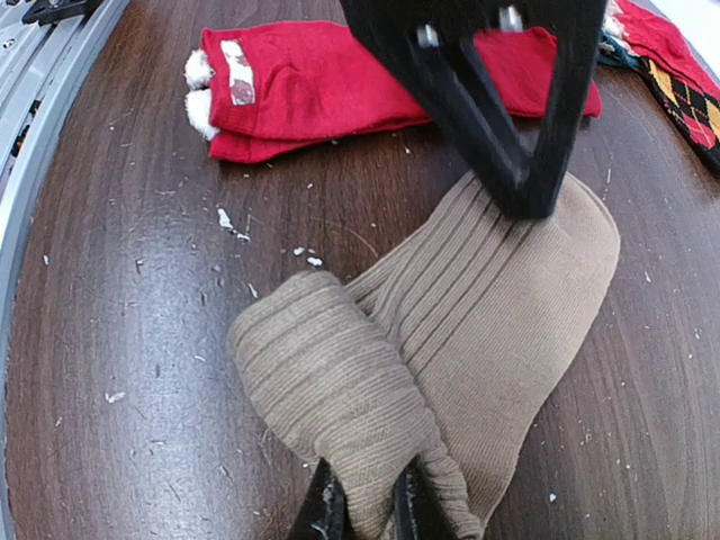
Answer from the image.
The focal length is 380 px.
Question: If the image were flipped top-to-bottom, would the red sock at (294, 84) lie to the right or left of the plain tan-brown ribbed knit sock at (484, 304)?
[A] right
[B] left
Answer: B

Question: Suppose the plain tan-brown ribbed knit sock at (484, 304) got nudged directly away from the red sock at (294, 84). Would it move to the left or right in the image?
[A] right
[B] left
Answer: A

